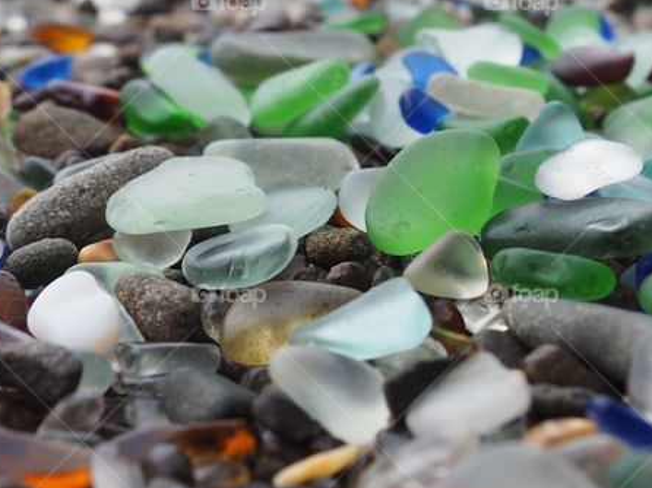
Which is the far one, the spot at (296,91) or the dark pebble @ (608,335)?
spot at (296,91)
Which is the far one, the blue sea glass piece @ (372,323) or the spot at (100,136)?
spot at (100,136)
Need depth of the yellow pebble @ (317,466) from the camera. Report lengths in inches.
5.0
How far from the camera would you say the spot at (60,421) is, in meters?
0.132
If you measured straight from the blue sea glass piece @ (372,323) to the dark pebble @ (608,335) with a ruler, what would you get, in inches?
0.8
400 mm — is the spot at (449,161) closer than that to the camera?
yes
